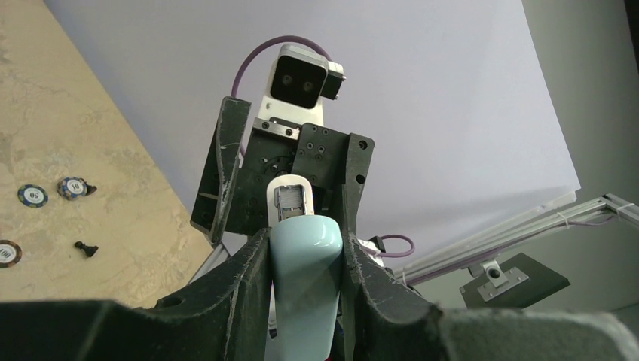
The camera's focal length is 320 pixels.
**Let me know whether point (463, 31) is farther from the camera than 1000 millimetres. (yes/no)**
No.

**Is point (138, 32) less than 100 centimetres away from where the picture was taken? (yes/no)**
Yes.

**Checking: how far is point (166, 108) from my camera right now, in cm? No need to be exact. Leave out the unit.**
77

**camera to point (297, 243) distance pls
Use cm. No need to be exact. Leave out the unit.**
12

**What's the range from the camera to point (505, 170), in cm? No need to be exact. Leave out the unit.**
80

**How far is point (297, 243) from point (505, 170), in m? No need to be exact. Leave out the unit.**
0.83

